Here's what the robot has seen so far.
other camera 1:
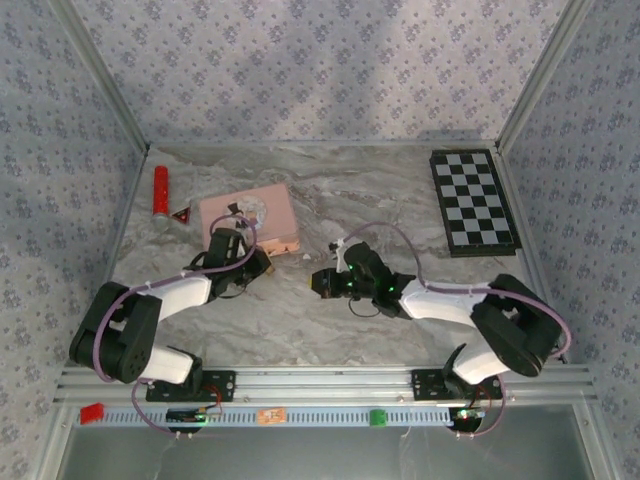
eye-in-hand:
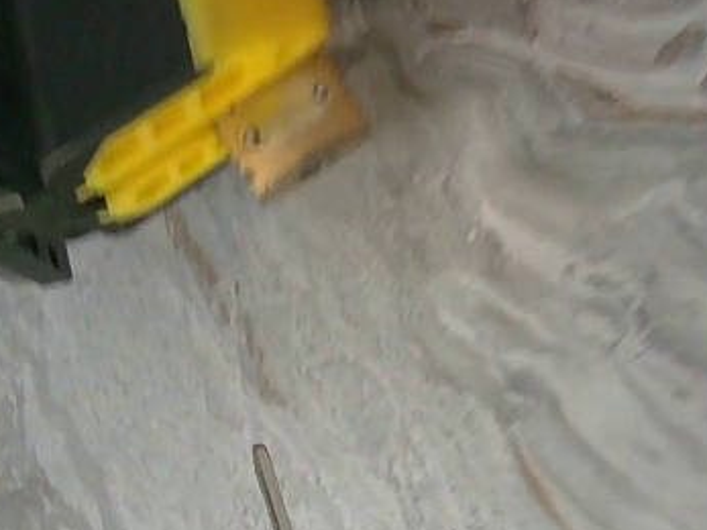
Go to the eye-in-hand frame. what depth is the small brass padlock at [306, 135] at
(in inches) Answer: 6.8
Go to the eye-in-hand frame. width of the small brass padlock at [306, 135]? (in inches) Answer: 0.8
